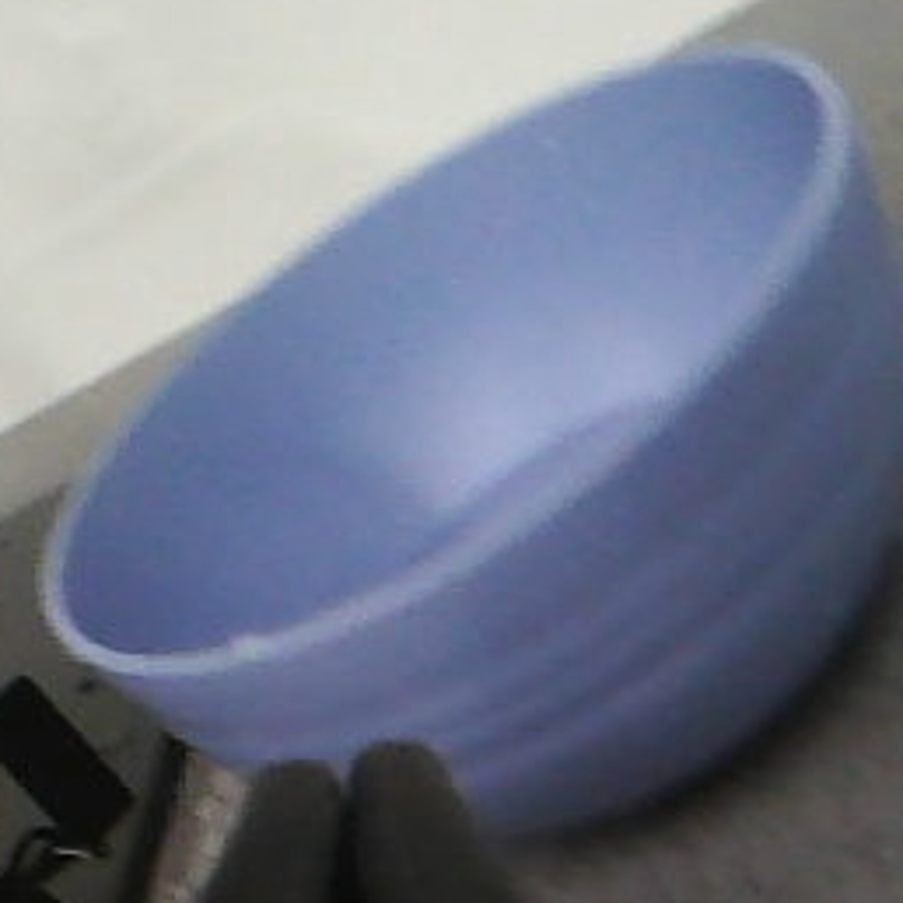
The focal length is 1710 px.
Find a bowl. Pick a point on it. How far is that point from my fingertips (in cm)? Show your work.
Where the fingertips would meet: at (363, 880), depth ≈ 11.7 cm
Bowl: at (505, 537), depth ≈ 20.2 cm
Ahead = object depth − fingertip depth = 20.2 − 11.7 = 8.5 cm
Right of the fingertips ≈ 1.7 cm
Down from the fingertips ≈ -1.7 cm
Total distance = √(ahead² + right² + down²) = √(8.5² + 1.7² + (-1.7)²) = 8.8 cm
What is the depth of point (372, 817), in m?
0.101
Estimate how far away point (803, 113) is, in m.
0.258
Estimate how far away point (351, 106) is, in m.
0.577
